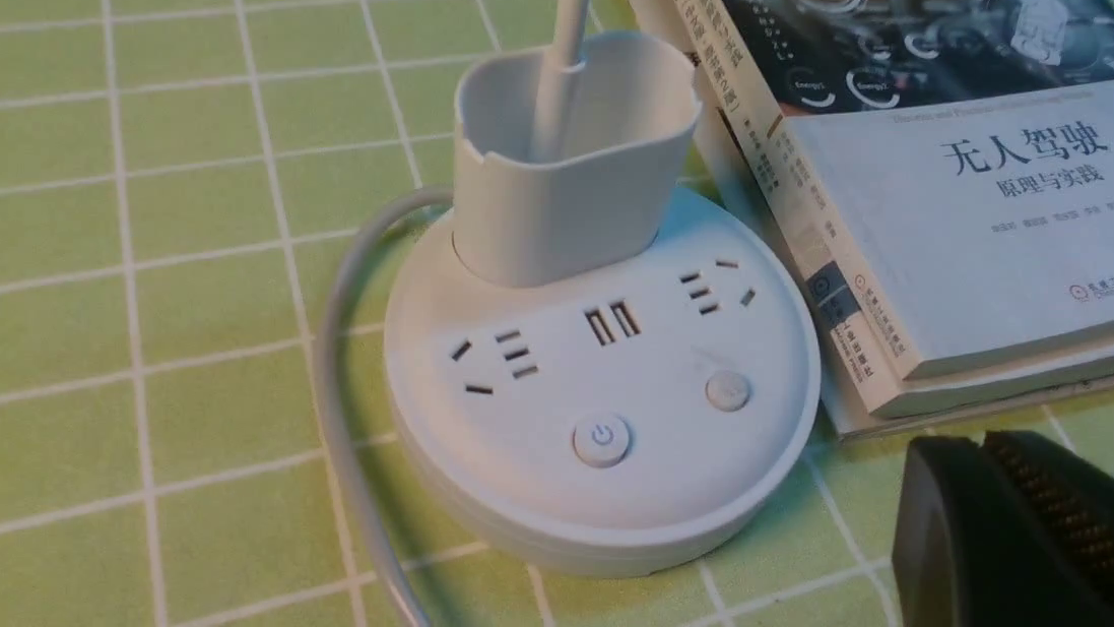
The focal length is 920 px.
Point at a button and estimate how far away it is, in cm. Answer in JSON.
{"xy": [600, 437], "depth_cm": 25.1}
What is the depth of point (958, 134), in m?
0.33
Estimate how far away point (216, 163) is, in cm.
32.6
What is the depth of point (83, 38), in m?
0.35
